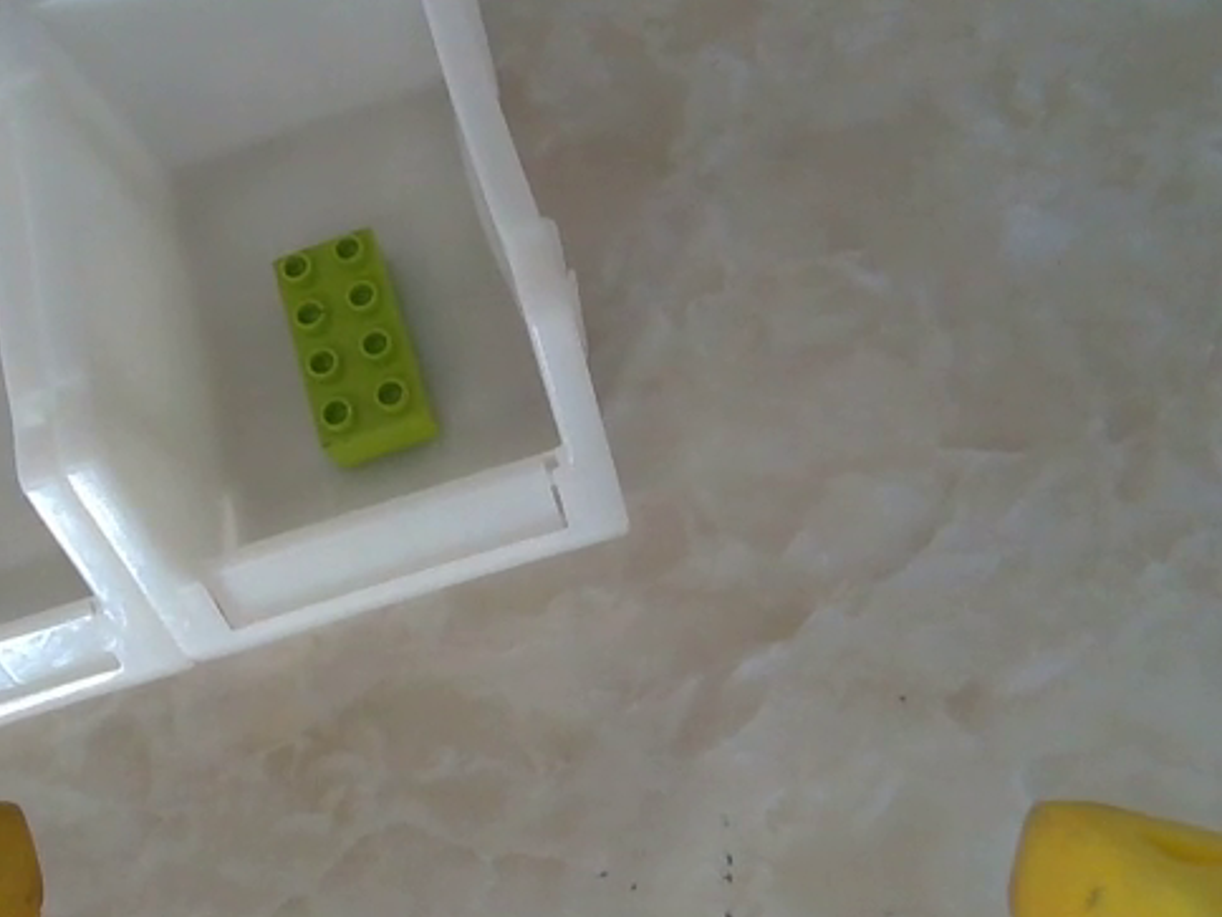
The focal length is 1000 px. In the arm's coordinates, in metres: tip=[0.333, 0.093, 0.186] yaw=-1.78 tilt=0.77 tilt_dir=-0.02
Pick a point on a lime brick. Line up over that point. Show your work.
Lime brick: pixel (362, 344)
Going straight down, the gripper lands at: (641, 809)
Error right in the image ~ -0.071 m
Error up in the image ~ 0.125 m
Image right, in the arm's axes = (cos(yaw), sin(yaw)) = (cos(-1.78), sin(-1.78)) = (-0.208, -0.978)
Image up, in the arm's axes = (-sin(yaw), cos(yaw)) = (0.978, -0.208)
Move = error right * image right + error up * image up = -0.071 * (-0.208, -0.978) + 0.125 * (0.978, -0.208) = (0.137, 0.043) m
Goal = tip + move = (0.333, 0.093) + (0.137, 0.043) = (0.470, 0.136) m
Distance to move = sqrt(0.137**2 + 0.043**2) = 0.144 m
Lined up before the move (within 0.02 m)? 0.144 >= 0.02, so no
